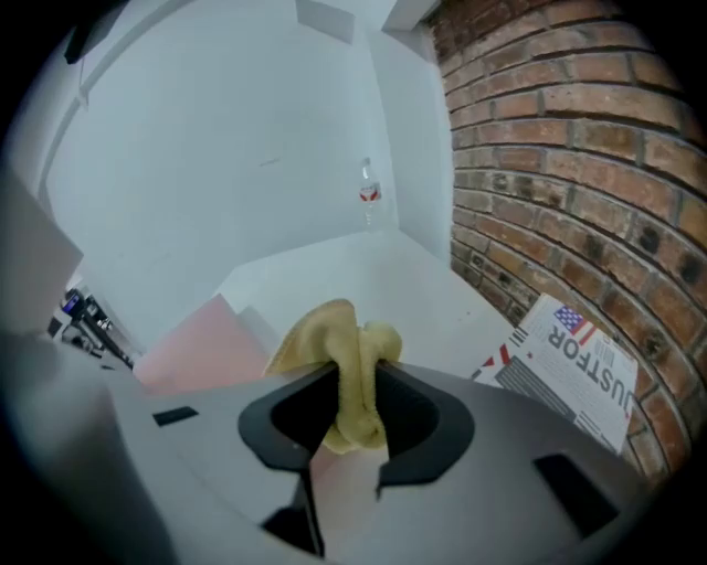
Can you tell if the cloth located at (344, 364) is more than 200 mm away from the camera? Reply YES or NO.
NO.
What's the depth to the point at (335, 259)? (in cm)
41.9 cm.
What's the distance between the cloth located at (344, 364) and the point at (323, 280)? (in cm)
26.6 cm.
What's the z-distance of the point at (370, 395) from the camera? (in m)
0.093 m.
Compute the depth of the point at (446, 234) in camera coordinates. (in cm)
55.7 cm.
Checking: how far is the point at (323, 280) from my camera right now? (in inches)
13.7 in.
